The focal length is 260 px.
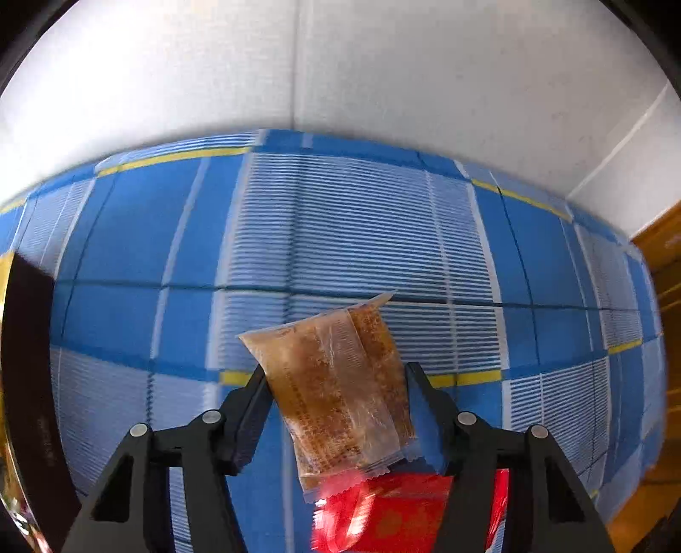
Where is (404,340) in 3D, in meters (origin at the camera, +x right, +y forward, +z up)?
(0.039, 0.149, -0.026)

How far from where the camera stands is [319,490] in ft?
0.309

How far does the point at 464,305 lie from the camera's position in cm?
16.3

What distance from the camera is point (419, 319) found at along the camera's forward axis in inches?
6.11

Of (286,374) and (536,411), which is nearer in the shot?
(286,374)

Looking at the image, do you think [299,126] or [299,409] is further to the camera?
[299,126]

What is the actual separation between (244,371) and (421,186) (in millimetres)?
186

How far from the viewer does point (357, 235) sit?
16.8 cm

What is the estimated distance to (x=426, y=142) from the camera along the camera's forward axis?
0.804 feet

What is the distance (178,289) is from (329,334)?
0.102 metres

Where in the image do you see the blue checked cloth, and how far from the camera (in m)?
[340, 238], 0.165 m

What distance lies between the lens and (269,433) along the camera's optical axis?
12.2cm

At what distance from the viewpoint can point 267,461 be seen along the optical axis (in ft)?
0.382

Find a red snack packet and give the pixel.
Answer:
(396, 510)

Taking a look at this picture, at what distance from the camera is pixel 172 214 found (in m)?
0.156

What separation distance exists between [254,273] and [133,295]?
3.48 inches

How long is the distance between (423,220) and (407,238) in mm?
23

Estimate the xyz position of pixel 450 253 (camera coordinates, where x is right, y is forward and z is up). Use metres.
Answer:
(0.081, 0.175, 0.031)

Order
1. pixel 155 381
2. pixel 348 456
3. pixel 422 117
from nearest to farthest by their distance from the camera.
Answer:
pixel 348 456 → pixel 155 381 → pixel 422 117
